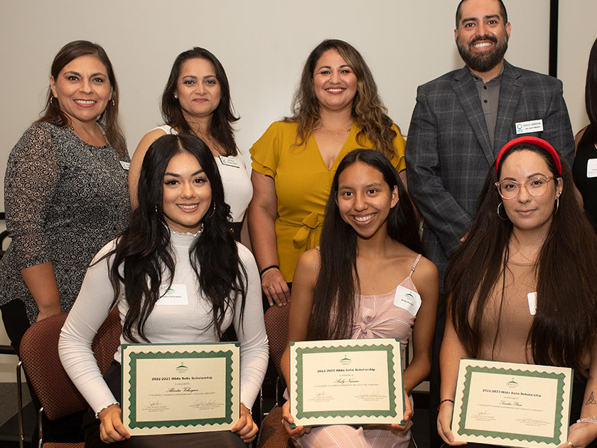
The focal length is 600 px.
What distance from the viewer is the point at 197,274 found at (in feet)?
7.46

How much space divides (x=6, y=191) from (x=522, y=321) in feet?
7.15

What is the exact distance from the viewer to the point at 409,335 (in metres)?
2.42

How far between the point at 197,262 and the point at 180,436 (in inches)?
24.8

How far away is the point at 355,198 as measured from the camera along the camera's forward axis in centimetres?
241

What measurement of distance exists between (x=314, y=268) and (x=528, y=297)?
2.77 ft

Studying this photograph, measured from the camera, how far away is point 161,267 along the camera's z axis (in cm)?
226

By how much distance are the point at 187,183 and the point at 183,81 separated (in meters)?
0.97

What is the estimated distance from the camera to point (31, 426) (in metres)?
3.87

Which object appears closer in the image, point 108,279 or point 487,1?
point 108,279

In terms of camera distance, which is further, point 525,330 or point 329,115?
point 329,115

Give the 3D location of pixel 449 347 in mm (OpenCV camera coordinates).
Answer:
(574, 469, 2224)

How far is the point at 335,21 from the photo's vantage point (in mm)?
4353

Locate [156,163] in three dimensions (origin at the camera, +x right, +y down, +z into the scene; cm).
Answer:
(-53, -23, 228)

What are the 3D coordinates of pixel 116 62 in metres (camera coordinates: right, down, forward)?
(-1.31, -1.16, 4.43)

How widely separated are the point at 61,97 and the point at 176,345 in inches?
57.5

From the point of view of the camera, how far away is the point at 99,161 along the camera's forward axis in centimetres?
283

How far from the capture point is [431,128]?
286 cm

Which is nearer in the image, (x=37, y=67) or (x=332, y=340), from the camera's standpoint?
(x=332, y=340)

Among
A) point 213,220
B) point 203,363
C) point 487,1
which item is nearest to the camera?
point 203,363

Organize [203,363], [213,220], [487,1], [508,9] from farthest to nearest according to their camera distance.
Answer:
[508,9] → [487,1] → [213,220] → [203,363]

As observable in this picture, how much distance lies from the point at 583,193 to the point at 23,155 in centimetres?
254

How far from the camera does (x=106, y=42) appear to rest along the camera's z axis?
14.5 feet
